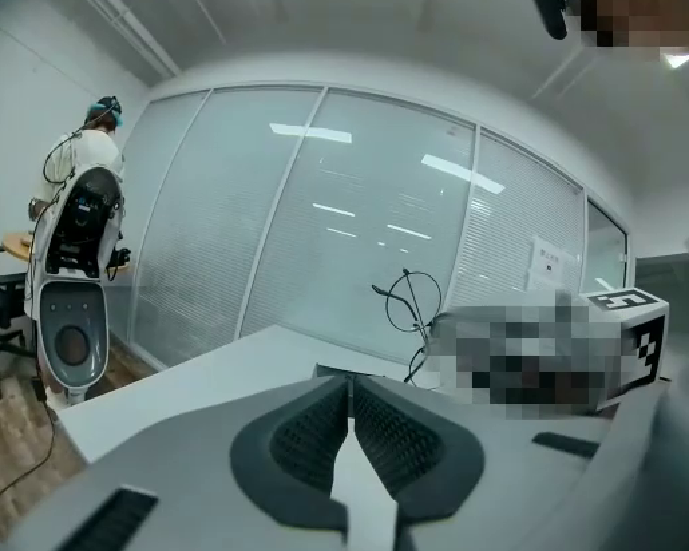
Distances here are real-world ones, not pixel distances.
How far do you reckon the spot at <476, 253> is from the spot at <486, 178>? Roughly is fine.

My estimate is 0.55 meters.

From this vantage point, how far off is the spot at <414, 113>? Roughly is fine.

That's 1.18 meters.

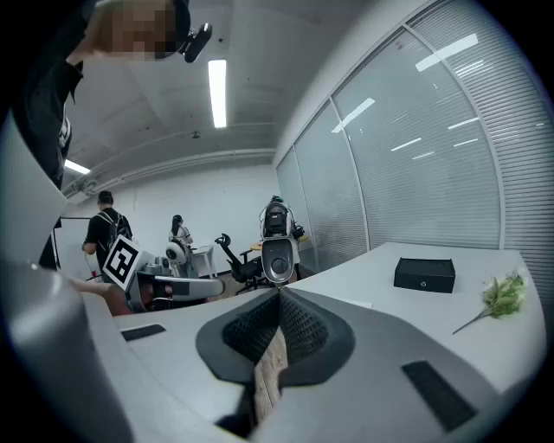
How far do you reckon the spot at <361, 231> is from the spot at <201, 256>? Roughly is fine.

My estimate is 3.04 meters.

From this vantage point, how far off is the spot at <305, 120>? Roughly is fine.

That's 1.71 meters.

